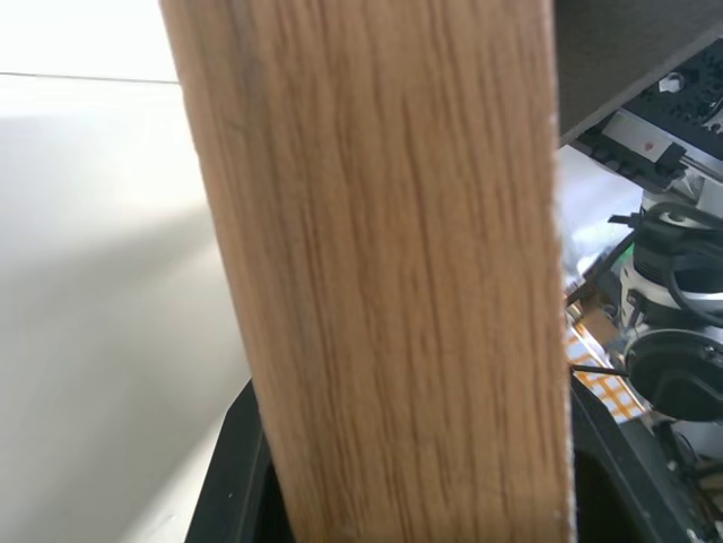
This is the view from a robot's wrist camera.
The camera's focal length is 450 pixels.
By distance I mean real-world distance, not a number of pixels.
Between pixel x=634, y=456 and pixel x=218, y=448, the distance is 6 cm.
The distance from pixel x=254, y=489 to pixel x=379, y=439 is 2 cm.
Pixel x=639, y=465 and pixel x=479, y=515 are 3 cm apart.
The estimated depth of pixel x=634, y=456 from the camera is 7 cm.
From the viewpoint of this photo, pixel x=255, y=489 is 6 cm away.
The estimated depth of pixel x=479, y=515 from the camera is 6 cm.
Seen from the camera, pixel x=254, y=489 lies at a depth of 6 cm.
